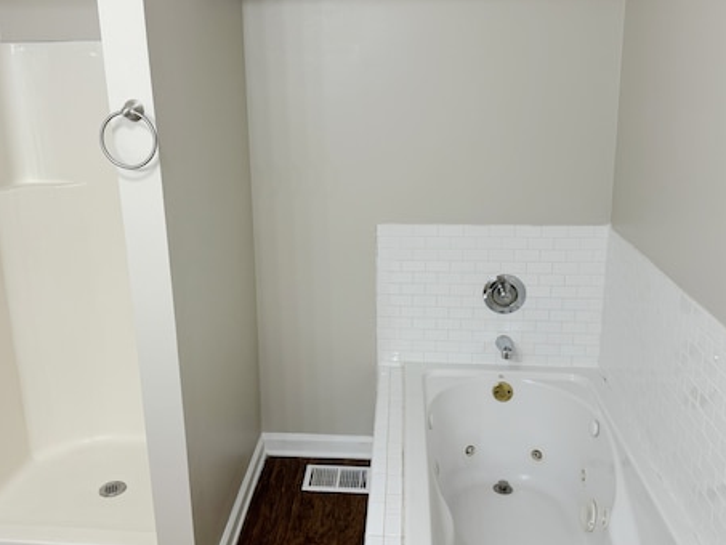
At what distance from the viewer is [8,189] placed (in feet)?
8.00

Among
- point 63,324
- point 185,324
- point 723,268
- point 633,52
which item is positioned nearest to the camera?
point 723,268

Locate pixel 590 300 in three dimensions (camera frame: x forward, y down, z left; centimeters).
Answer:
(257, 10, -84)

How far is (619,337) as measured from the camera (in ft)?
7.71

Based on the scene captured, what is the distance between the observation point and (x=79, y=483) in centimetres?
257

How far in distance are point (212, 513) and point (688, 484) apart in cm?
134

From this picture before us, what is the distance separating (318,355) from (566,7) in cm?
157

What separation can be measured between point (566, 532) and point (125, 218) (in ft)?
5.61

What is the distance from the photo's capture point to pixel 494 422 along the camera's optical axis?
2572 mm

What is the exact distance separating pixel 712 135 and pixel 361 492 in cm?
176

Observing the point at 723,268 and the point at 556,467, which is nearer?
the point at 723,268

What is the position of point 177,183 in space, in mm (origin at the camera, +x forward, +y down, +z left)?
(1755, -233, 487)

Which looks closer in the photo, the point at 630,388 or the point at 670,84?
the point at 670,84

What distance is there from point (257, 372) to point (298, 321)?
0.93 ft

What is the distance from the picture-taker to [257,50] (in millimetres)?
2397

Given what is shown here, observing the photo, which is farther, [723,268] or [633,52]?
[633,52]

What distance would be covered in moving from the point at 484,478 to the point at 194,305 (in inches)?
51.1

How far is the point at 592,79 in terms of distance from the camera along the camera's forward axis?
2343 mm

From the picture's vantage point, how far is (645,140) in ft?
6.81

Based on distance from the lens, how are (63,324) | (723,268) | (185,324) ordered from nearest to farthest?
(723,268), (185,324), (63,324)

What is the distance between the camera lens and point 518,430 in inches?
101

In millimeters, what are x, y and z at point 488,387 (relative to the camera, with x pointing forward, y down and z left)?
(2561, 422, -459)

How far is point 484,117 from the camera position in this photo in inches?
95.3
